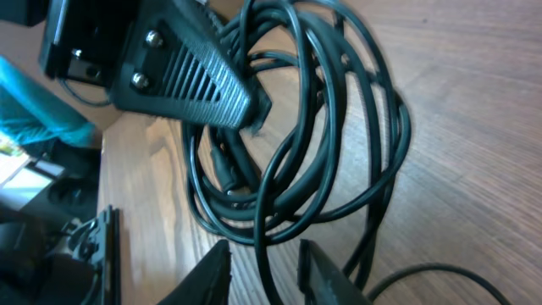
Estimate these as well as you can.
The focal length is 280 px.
Need depth of the point at (41, 249) from the camera.
Answer: Roughly 30.5 cm.
Do you think the point at (166, 247) or the point at (140, 70) is closer to the camera?
Answer: The point at (140, 70) sits closer.
distance from camera to the point at (231, 163)?
Answer: Looks like 12.2 cm.
